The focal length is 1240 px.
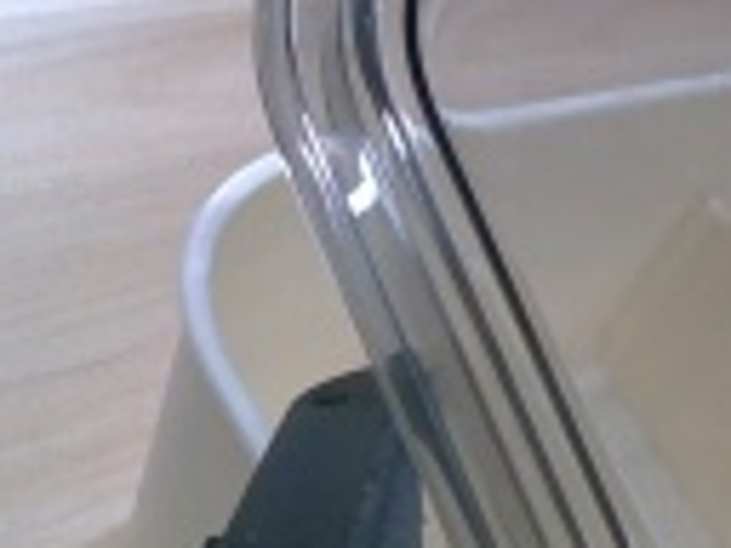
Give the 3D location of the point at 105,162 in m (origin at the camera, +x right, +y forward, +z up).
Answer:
(-0.048, 0.246, 0.021)

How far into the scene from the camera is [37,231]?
231 mm

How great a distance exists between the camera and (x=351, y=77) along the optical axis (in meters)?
0.104

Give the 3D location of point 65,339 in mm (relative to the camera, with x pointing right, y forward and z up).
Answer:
(-50, 219, -12)

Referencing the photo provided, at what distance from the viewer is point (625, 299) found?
23.1cm

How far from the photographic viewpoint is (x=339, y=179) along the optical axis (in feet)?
0.331

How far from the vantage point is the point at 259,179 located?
142 mm

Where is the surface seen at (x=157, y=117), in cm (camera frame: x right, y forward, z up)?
(-4.0, 25.7, 3.1)

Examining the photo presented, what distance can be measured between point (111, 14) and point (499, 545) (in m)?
0.204

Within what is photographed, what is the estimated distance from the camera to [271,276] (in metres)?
0.148

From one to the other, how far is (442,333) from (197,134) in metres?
0.171

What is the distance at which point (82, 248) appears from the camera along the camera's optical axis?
9.13 inches

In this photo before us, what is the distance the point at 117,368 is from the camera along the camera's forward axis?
0.219 meters

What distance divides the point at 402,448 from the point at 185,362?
0.036 metres

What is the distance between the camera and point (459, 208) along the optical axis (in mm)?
99
